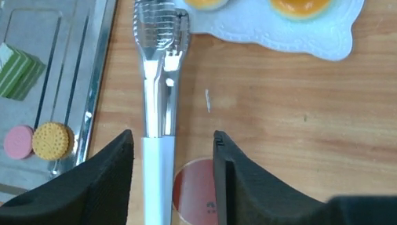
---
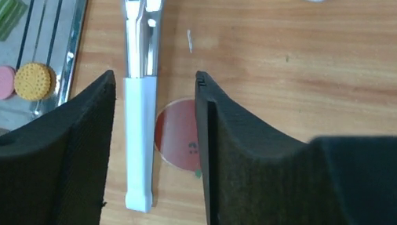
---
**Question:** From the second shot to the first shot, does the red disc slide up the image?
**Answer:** No.

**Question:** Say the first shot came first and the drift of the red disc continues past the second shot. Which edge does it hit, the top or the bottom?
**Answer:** The top.

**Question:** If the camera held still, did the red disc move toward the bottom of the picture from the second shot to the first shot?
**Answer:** Yes.

